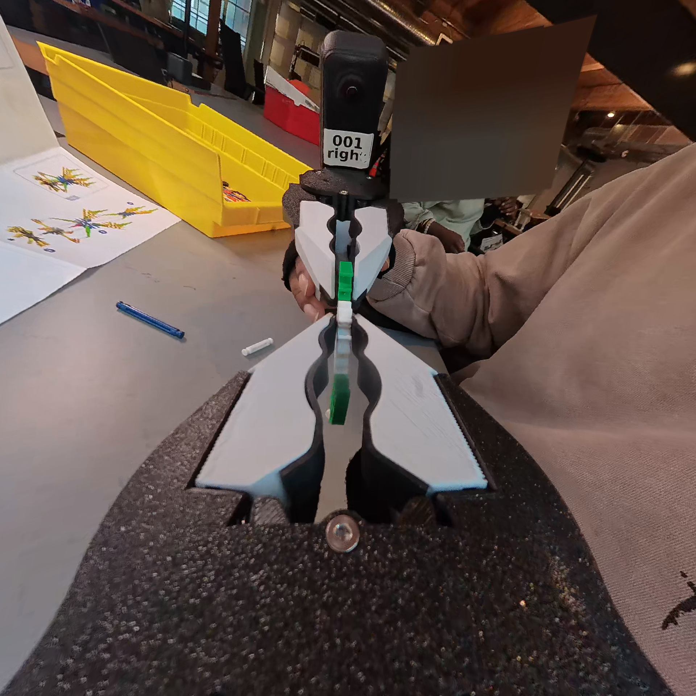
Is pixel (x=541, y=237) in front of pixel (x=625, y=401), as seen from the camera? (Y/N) N
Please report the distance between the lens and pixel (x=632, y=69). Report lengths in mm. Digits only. 3224
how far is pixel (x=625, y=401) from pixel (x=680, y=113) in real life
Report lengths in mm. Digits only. 5589
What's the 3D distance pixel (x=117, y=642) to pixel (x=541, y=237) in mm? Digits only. 437
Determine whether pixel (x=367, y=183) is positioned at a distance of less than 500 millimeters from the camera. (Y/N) Y
